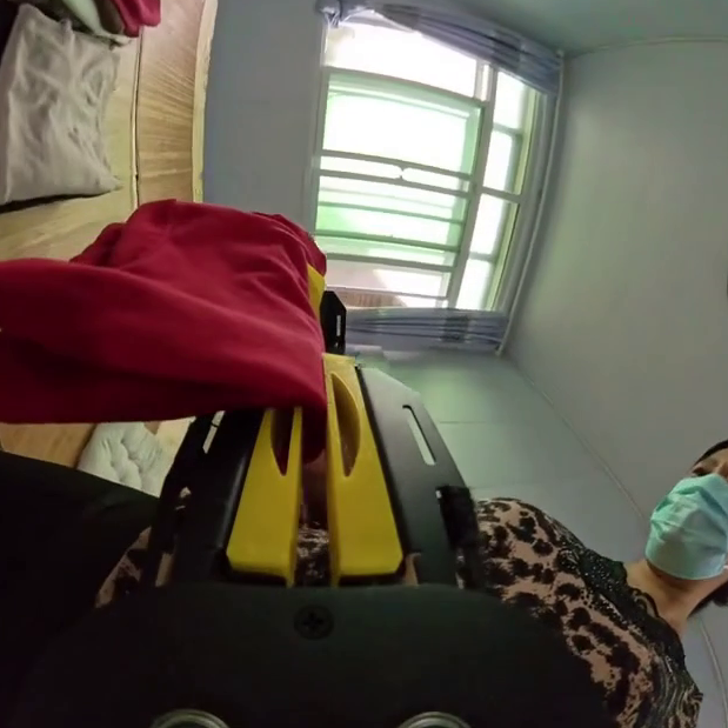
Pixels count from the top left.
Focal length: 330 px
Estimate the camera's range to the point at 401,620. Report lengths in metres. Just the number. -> 0.05
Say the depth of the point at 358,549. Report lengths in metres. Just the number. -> 0.06
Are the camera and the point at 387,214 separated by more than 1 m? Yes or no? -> yes
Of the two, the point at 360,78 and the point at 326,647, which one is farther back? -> point at 360,78
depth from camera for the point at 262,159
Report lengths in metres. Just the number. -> 2.19
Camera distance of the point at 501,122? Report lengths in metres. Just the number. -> 2.42
